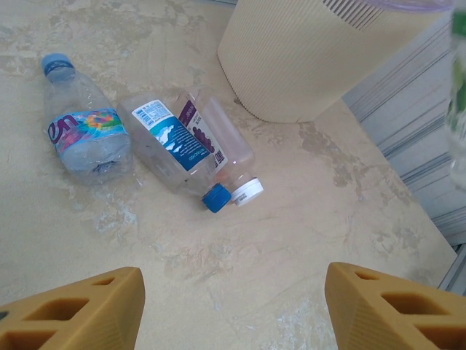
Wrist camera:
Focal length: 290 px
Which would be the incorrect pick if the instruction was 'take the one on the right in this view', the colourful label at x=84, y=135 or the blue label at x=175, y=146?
the colourful label
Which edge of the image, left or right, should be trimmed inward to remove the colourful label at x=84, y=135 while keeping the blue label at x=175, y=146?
left
